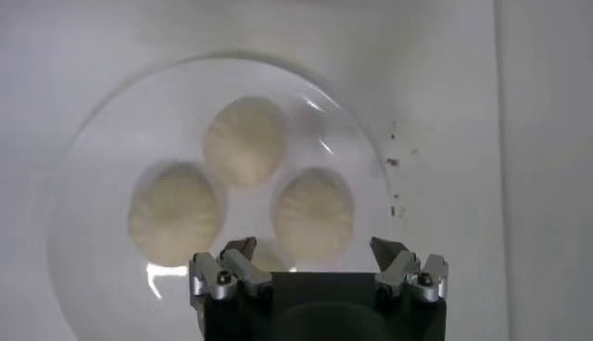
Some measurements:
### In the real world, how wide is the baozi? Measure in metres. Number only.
0.088

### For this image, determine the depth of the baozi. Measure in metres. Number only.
0.321

